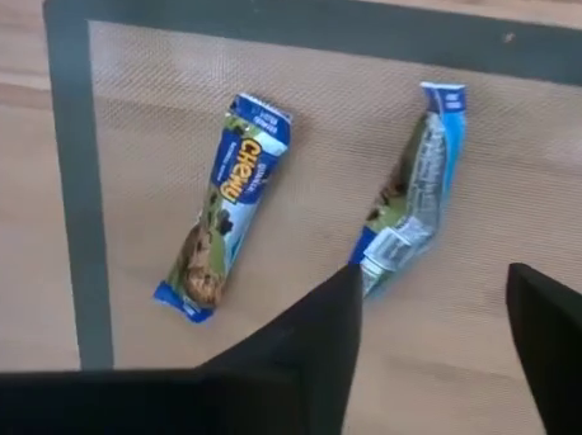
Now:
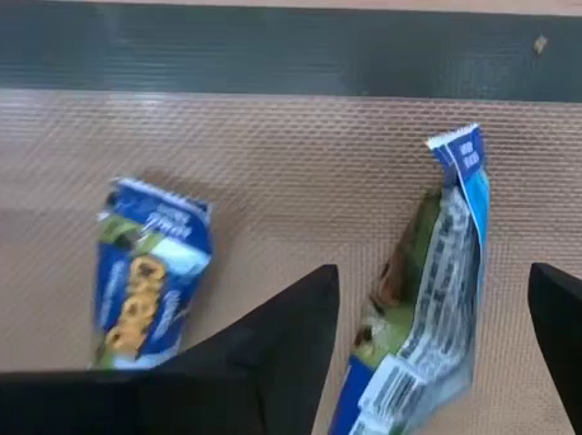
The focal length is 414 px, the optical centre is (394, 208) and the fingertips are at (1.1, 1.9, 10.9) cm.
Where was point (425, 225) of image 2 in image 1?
[417, 136]
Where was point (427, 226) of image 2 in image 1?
[418, 136]
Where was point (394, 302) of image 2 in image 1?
[395, 192]
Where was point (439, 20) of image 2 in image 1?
[443, 16]
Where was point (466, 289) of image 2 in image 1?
[438, 183]
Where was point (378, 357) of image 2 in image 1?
[380, 227]
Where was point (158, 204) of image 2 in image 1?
[260, 111]
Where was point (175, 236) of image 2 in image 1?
[268, 131]
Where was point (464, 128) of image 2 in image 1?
[453, 85]
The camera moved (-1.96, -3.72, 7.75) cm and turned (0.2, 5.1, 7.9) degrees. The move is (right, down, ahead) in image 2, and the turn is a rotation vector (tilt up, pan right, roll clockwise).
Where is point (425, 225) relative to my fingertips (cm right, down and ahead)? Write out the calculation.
In image 1: (417, 136)
Lens distortion: small
Without the rotation = (417, 136) rotated by (-0.2, -5.1, -7.9) degrees = (370, 138)
Parallax in y = 138 − 225 = -87 px
Pixels from centre = 138 − 208 = -70 px
Depth = (focal length × move down − pixels from centre × move ahead) / parallax = (414 × (-3.72) − (-70) × 7.75) / (-87) = (-1540.08 − (-542.5)) / (-87) = -997.58 / (-87) = 11.5 cm
Right of the camera = (x − centre x) × depth / focal length = (425 − 394) × 11.5 / 414 = 0.9 cm
Down from the camera = (y − centre y) × depth / focal length = (225 − 208) × 11.5 / 414 = 0.5 cm
From the fingertips = (right, down, depth) − fingertips = (0.9, 0.5, 11.5) − (1.1, 1.9, 10.9) = (-0.2, -1.4, 0.6) cm
Would the fingertips close on that exact spot? maybe
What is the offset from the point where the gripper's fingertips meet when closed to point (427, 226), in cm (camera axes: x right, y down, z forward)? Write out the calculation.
In image 1: (418, 136)
Lens distortion: small
Without the rotation = (418, 136) rotated by (-0.2, -5.1, -7.9) degrees = (371, 137)
Parallax in y = 137 − 226 = -89 px
Pixels from centre = 137 − 208 = -71 px
Depth = (focal length × move down − pixels from centre × move ahead) / parallax = (414 × (-3.72) − (-71) × 7.75) / (-89) = (-1540.08 − (-550.25)) / (-89) = -989.83 / (-89) = 11.1 cm
Right of the camera = (x − centre x) × depth / focal length = (427 − 394) × 11.1 / 414 = 0.9 cm
Down from the camera = (y − centre y) × depth / focal length = (226 − 208) × 11.1 / 414 = 0.5 cm
From the fingertips = (right, down, depth) − fingertips = (0.9, 0.5, 11.1) − (1.1, 1.9, 10.9) = (-0.2, -1.4, 0.2) cm
Would the fingertips close on that exact spot? maybe
